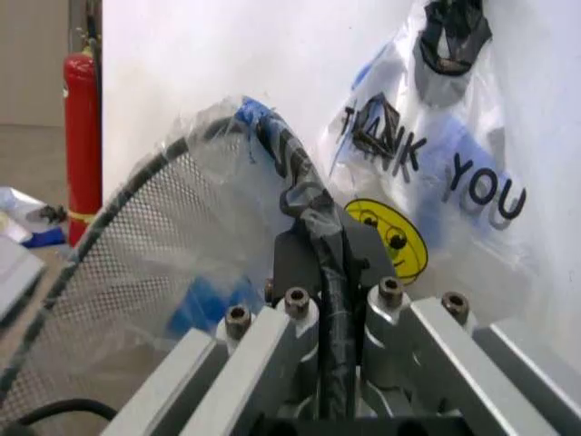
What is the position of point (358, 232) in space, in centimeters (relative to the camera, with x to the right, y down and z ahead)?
(3.0, 0.4, 12.3)

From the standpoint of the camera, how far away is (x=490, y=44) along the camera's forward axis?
312 millimetres

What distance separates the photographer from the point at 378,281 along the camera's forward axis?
0.100m

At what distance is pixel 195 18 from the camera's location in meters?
0.557

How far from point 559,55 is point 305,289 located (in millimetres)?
363

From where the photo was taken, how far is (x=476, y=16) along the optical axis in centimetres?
30.7

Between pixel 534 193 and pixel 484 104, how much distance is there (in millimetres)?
91

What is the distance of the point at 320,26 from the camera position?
42.8 centimetres

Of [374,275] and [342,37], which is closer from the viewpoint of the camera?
[374,275]

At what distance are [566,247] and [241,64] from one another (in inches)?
19.12

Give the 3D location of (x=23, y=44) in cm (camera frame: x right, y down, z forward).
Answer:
(-149.7, -75.0, 165.9)

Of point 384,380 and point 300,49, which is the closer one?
point 384,380

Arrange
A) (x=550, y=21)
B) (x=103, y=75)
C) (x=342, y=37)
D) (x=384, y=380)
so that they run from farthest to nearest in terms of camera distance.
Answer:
(x=103, y=75), (x=342, y=37), (x=550, y=21), (x=384, y=380)

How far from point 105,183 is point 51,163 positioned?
2.917 ft

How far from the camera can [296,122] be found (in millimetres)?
471

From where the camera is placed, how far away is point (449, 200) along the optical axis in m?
0.324

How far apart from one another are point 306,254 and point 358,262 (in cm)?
2.0

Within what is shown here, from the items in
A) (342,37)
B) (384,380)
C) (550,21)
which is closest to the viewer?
(384,380)

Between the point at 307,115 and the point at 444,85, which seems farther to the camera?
the point at 307,115

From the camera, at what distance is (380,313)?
0.090 metres

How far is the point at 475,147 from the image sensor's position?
0.315 meters

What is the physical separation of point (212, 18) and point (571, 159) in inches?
21.24

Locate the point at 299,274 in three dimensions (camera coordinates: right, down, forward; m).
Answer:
(0.004, 0.015, 0.107)
